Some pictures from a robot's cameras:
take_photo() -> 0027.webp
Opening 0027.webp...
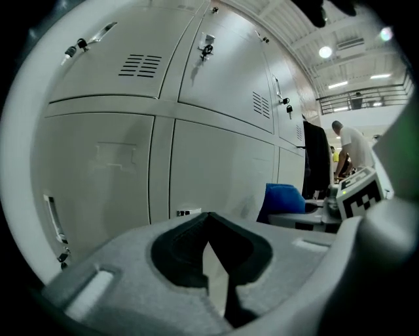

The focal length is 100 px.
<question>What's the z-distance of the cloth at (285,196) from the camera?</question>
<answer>The depth is 5.8 inches.</answer>
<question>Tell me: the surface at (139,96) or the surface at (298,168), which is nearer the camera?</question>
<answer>The surface at (139,96) is closer to the camera.</answer>
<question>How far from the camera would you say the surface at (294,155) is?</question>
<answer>I'd estimate 12.4 inches.</answer>
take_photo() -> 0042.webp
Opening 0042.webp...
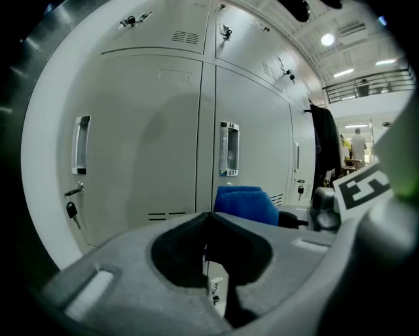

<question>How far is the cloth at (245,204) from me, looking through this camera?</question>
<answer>4.1 inches, roughly.</answer>
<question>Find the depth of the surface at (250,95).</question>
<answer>Depth: 8.0 inches.</answer>
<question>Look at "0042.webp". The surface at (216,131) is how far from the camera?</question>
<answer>Maybe 7.0 inches.</answer>
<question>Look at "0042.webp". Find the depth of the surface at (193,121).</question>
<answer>About 6.4 inches from the camera.</answer>
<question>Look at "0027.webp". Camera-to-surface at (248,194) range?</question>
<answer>Somewhere near 8.4 inches.</answer>
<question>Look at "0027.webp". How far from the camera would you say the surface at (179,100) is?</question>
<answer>Close to 5.6 inches.</answer>
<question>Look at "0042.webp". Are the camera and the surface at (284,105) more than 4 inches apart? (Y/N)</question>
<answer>Y</answer>
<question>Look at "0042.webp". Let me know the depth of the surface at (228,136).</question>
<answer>Roughly 7.4 inches.</answer>
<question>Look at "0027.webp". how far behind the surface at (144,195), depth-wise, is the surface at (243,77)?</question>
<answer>by 2.7 inches</answer>
